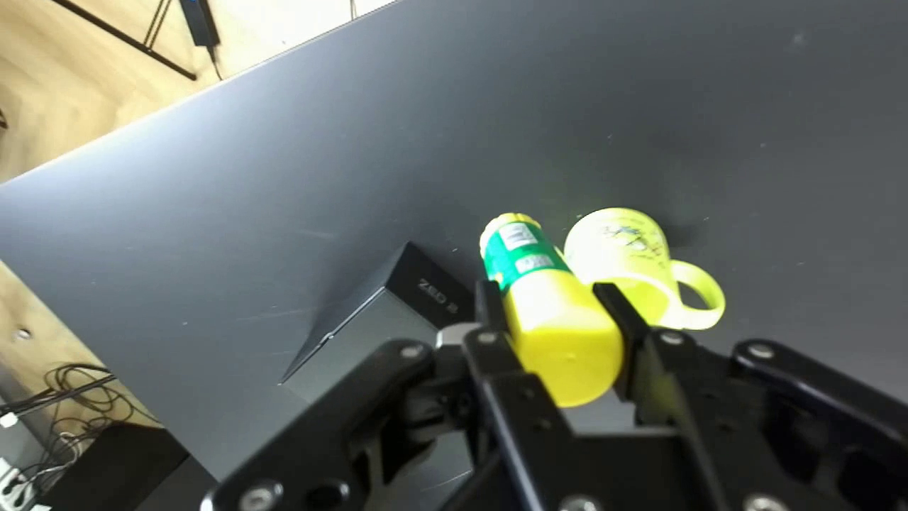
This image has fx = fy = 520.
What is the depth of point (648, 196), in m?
0.426
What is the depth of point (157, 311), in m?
0.656
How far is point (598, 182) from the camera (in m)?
0.429
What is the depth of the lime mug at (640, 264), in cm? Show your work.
Actual size ≈ 13.3 cm
Endpoints: (574, 224), (722, 314)
Size in the image = √((722 - 574)² + (314 - 224)²) = 173 px
Distance from the camera = focal length × actual size / size in the image = 520 × 13.3 / 173 = 40.0 cm
